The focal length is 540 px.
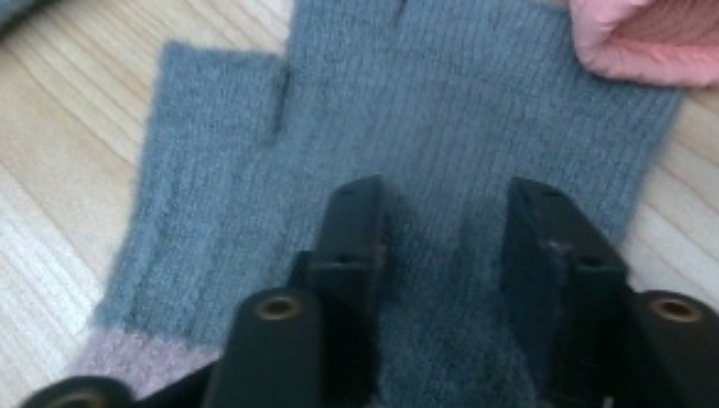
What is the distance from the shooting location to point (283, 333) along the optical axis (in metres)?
0.063

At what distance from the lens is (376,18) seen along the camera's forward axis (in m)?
0.109

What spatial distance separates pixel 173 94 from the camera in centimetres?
12.2

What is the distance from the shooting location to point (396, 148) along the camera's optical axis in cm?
9.8

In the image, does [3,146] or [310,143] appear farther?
[3,146]

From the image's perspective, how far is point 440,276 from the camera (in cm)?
9.1

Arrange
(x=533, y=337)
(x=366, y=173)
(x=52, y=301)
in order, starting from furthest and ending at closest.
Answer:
(x=52, y=301)
(x=366, y=173)
(x=533, y=337)

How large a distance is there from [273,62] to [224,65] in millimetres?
11

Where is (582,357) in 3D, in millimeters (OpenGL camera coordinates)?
(29, -20, -67)

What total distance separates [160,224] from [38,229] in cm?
4.5

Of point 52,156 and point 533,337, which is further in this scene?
point 52,156

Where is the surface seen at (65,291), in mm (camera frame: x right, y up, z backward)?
(-65, -19, -122)

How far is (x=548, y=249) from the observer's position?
7.1cm

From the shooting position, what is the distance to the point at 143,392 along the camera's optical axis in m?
0.096

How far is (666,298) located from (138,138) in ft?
0.385

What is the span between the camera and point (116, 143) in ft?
0.435

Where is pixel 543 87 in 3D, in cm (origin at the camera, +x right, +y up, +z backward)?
(3.6, 2.3, -10.1)

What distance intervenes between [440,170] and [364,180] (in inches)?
0.55

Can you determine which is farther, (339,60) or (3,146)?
(3,146)

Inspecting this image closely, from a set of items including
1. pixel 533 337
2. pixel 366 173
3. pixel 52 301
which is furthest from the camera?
pixel 52 301

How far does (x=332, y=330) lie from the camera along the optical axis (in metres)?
0.070

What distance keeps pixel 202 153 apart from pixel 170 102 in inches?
0.90

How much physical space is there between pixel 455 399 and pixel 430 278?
0.065 feet
